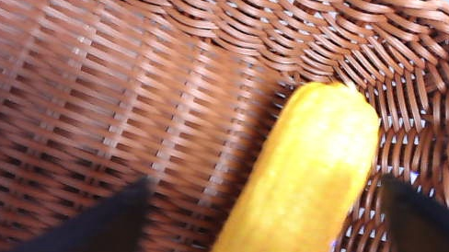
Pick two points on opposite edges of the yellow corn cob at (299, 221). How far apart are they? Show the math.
Physical size ≈ 4.3 cm
Edge pixels: (242, 193), (334, 238)
Apparent size = √((334 − 242)² + (238 − 193)²) = 102 px
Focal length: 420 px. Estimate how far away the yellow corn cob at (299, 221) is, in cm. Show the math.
Distance from the camera = focal length × physical size / apparent size = 420 × 4.3 / 102 = 17.7 cm
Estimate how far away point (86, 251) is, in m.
0.10
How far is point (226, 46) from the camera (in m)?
0.21
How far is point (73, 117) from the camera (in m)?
0.19
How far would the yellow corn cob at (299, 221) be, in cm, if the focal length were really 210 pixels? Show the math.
Distance from the camera = focal length × physical size / apparent size = 210 × 4.3 / 102 = 8.9 cm
